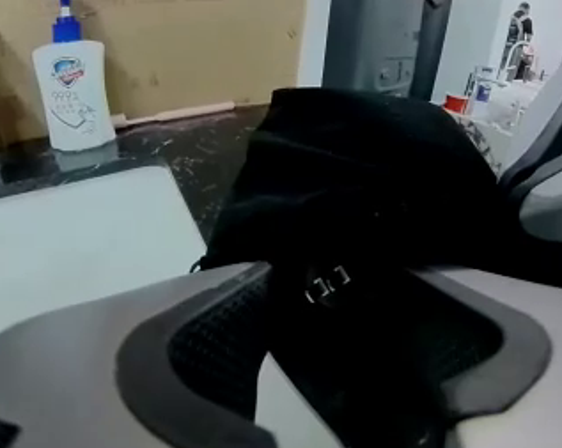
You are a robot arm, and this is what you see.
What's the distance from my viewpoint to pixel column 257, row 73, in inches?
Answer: 14.6in
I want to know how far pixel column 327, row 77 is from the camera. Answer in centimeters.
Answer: 85.5cm
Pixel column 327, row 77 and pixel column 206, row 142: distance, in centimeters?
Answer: 74.6cm
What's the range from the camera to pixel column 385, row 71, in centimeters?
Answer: 85.1cm
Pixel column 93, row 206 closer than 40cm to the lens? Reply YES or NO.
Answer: YES
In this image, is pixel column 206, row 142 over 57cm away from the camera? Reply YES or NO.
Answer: NO
